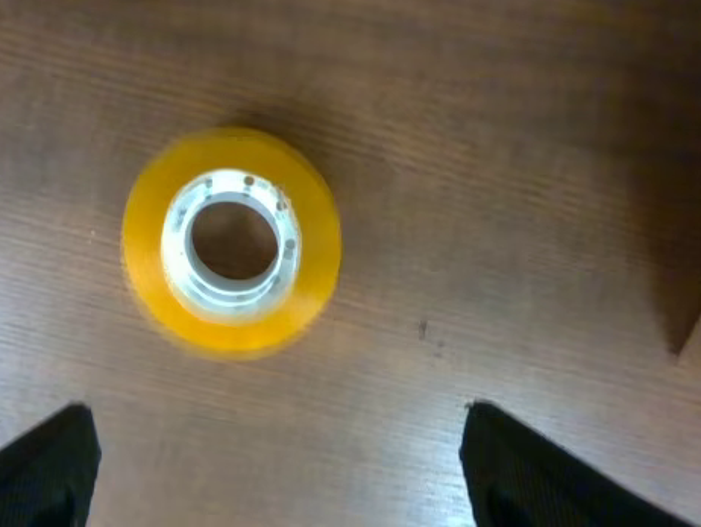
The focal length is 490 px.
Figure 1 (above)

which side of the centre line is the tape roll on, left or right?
Left.
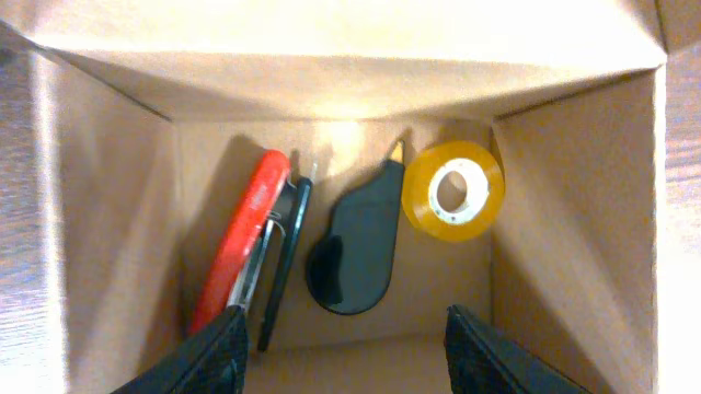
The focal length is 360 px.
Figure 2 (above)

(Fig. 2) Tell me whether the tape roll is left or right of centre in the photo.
Right.
